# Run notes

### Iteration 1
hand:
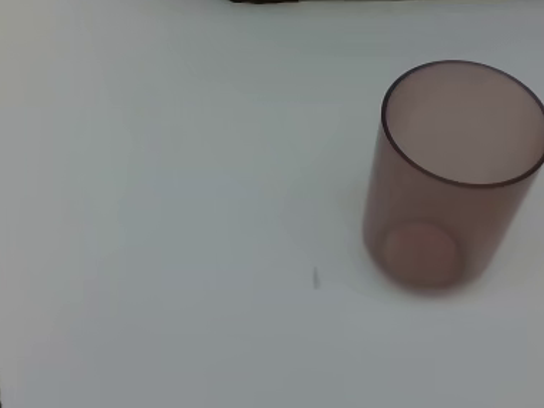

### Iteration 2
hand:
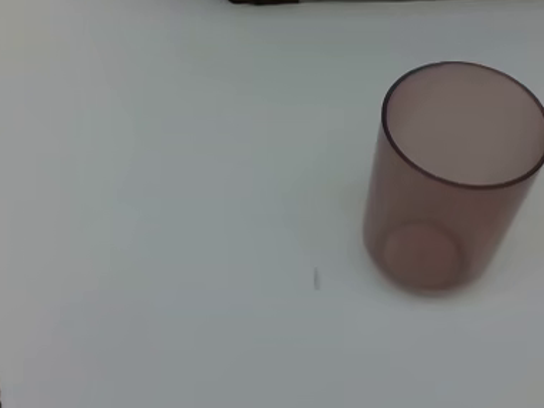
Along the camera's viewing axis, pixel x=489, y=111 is 37.5 cm out.
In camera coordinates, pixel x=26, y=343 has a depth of 38.7 cm.
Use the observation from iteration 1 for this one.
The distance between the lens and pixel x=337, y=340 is 39.6 cm.
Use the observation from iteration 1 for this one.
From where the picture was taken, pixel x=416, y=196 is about 34.7 cm away.
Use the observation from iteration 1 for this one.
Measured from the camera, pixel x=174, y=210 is 43.4 cm away.
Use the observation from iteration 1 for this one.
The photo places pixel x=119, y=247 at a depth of 41.9 cm.
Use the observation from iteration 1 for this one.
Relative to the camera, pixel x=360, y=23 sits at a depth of 52.3 cm.
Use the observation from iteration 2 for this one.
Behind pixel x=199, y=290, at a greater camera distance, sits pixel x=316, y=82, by 8.5 cm.
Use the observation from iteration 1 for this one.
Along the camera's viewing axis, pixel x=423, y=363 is 39.1 cm out.
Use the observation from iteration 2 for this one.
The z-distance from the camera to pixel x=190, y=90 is 48.3 cm.
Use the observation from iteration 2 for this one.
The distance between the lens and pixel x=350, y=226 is 43.4 cm.
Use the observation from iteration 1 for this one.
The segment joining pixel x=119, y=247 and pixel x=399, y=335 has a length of 13.9 cm.
